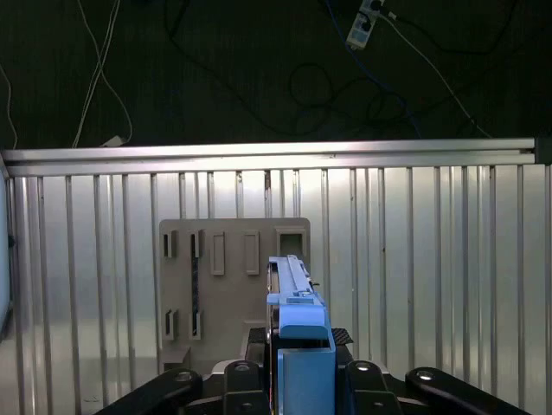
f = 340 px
Is the disk located at (298, 299) more in the foreground than the grey slotted holder tray located at (228, 303)? Answer yes or no.
yes
Is the point at (343, 376) more in the foreground than the point at (446, 340)? Answer yes or no.
yes
Is the point at (348, 329) more in the foreground than the point at (400, 127)? Answer yes or no.
yes
Is the point at (362, 162) more in the foreground than the point at (493, 122)? Answer yes or no.
yes
Camera distance of the point at (115, 246)? Use millimeters. No need to be exact. Don't use digits.
four hundred seventy-seven millimetres
Can you measure the grey slotted holder tray located at (228, 303) to the point at (493, 122)? Use millimeters. No need to be exact. Don't use digits.
one thousand three hundred twenty-one millimetres
